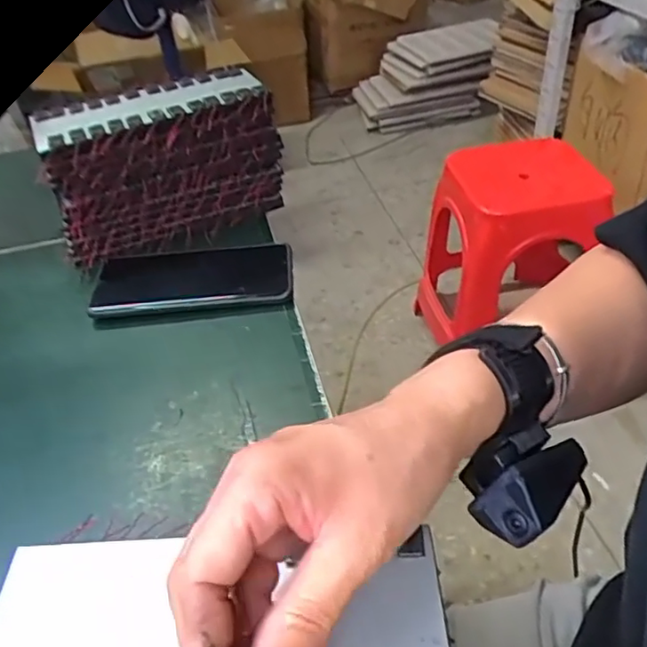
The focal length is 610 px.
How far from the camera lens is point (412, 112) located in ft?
7.032

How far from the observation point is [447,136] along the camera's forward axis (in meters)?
2.191

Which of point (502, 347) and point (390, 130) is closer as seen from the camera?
point (502, 347)

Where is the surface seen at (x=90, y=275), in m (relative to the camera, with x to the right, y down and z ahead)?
(-0.201, -0.042, 0.524)

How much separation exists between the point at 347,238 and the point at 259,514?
1570 millimetres

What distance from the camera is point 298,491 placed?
0.696 feet

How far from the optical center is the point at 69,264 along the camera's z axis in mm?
538

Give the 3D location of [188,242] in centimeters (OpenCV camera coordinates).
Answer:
(-12.5, -7.5, 56.4)

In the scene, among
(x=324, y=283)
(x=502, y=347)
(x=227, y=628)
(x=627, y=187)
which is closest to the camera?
(x=227, y=628)

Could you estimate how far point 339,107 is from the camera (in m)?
2.331

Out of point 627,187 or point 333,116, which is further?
point 333,116

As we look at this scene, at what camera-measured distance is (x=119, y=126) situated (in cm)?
50.3

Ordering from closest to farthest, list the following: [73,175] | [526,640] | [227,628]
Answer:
[227,628] < [526,640] < [73,175]

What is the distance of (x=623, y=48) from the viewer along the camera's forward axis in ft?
3.916

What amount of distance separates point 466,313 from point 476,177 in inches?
10.82

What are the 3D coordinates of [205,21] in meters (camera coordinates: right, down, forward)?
(-0.367, -0.940, 1.895)

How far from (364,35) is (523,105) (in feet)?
2.752

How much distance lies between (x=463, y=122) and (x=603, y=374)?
203.3 centimetres

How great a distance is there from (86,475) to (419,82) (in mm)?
1991

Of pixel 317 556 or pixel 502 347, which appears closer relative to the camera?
pixel 317 556

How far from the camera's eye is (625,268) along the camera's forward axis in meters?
0.334

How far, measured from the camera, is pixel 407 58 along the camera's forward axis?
205.2cm

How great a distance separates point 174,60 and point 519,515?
5.165ft
